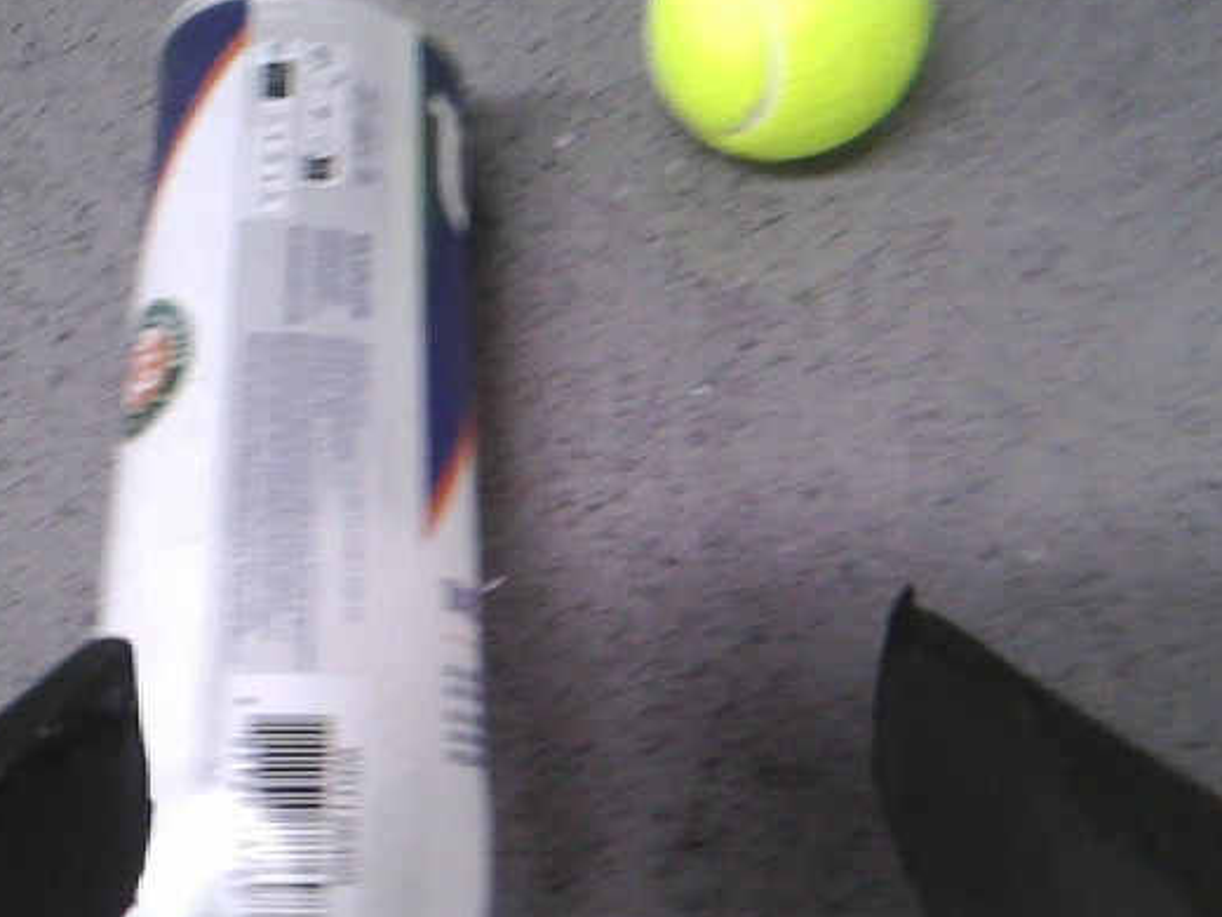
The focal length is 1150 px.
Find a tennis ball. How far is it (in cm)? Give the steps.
Position in the image: (790, 5)
Opposite edges: (647, 17), (931, 17)
Span in the image = 931 − 647 = 284 px
Real span ≈ 6.6 cm
Depth = focal length × real span ÷ span in the image = 1150 × 6.6 ÷ 284 = 26.7 cm
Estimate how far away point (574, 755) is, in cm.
24.6
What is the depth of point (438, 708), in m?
0.20
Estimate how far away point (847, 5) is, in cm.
25.4
